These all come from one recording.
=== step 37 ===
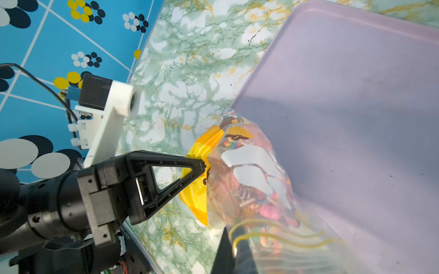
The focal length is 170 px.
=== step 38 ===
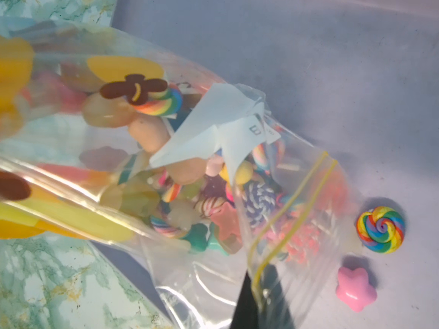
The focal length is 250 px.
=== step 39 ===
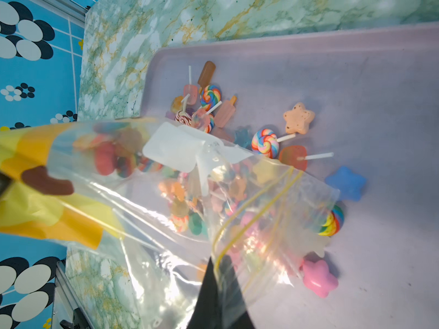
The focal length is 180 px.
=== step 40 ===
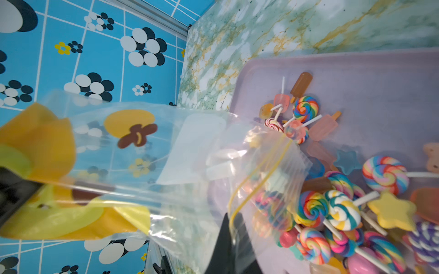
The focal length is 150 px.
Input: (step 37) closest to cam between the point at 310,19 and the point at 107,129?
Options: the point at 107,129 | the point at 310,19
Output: the point at 107,129
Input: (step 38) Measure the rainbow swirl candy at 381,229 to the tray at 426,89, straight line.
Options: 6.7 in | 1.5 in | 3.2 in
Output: 3.2 in
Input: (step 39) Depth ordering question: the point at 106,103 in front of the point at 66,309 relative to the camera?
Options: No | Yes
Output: Yes
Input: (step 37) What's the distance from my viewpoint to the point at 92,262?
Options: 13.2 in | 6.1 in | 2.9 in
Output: 13.2 in
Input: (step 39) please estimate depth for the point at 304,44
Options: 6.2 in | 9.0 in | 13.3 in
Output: 6.2 in
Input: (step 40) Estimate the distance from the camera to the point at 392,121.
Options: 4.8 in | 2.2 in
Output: 4.8 in
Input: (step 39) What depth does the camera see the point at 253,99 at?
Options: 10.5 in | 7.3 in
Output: 7.3 in
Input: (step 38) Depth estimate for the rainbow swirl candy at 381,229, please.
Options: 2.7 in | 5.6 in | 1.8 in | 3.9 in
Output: 5.6 in
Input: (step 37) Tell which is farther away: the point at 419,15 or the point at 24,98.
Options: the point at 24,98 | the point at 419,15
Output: the point at 24,98
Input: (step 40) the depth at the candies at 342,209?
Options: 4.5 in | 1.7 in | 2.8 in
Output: 4.5 in
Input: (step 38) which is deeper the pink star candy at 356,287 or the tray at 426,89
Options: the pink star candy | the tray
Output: the pink star candy
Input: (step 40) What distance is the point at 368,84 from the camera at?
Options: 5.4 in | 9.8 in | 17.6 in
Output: 5.4 in
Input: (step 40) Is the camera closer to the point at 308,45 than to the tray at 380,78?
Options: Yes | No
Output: No
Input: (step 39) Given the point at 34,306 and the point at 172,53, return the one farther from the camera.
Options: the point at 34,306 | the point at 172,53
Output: the point at 34,306
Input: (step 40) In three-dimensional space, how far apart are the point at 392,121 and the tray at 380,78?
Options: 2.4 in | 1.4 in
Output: 1.4 in
